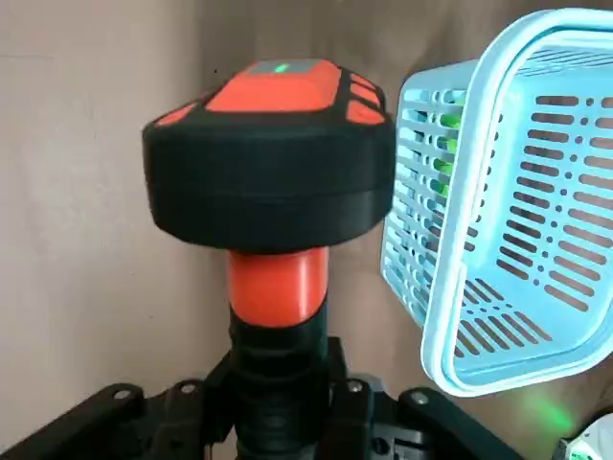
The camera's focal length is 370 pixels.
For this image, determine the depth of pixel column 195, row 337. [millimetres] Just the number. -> 452
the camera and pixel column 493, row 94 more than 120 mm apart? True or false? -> True.
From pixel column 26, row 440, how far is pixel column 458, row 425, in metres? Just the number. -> 0.101
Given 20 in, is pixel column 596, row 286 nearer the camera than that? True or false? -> True.
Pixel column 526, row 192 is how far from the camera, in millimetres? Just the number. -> 456
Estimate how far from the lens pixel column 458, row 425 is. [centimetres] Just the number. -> 9.0
